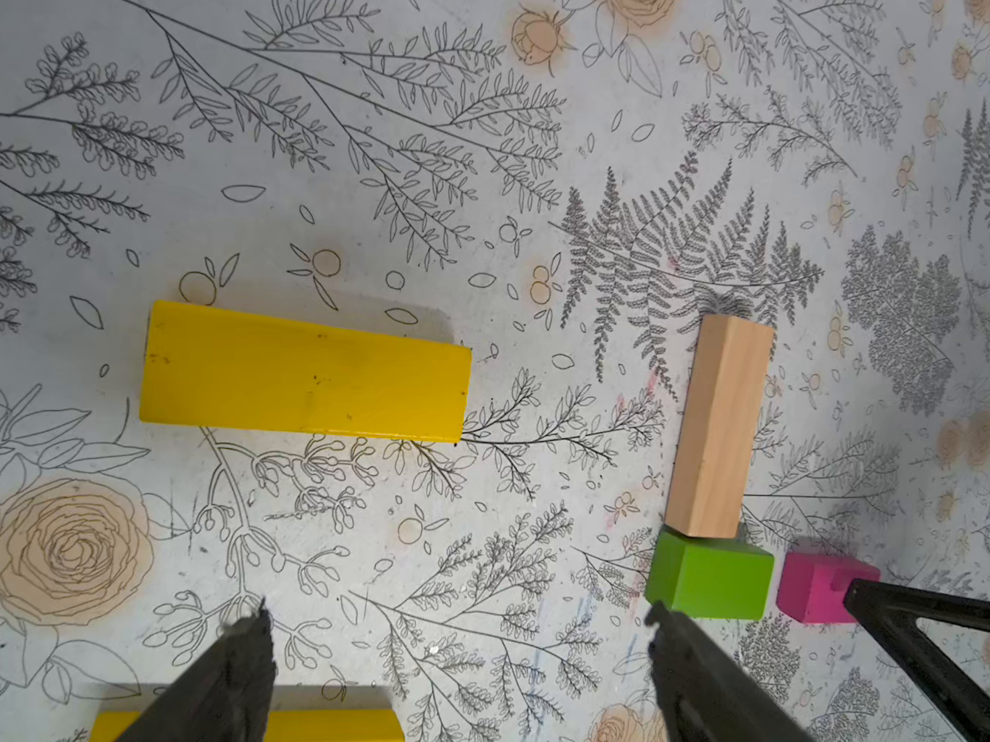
**how far sideways is the pink block at pixel 817,577 from the tool tip
Roughly is fine. Say it as you would aloud.**
Eighteen centimetres right.

**If the jaws kept going straight ahead, would they pass within 3 centimetres of the yellow block at pixel 234,368? Reply YES or NO.**
NO.

**In which direction and by how much should the end effector translate sideways to align with the green block at pixel 712,577? Roughly is fine. Say it as you would aloud.**
Eleven centimetres right.

**What's the distance between the gripper's fingertips and the long tan wooden block at pixel 721,399? Roughly is fine. Say it as you would aloud.**
Sixteen centimetres.

**Where along the depth axis is the green block at pixel 712,577, counting from the camera? Roughly is fine. Say it as you would aloud.**
Twenty-one centimetres.

